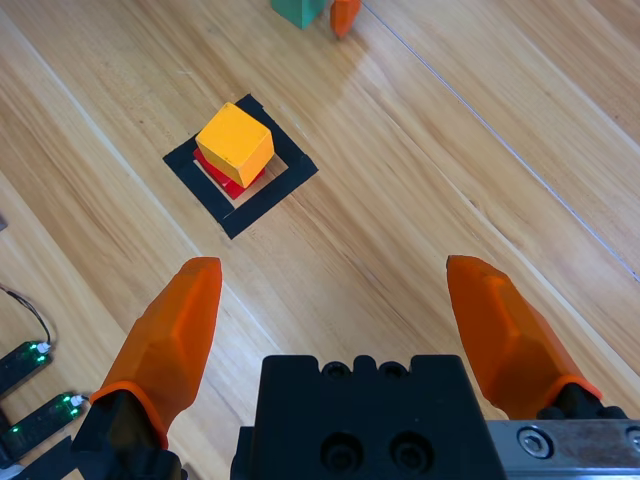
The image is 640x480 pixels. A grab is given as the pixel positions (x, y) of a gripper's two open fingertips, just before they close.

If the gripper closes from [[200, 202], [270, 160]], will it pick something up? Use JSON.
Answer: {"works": false, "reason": "finger_hits_object"}

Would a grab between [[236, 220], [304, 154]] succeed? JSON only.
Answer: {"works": false, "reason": "slips"}

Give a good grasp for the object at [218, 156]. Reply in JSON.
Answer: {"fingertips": [[190, 154], [287, 140]]}

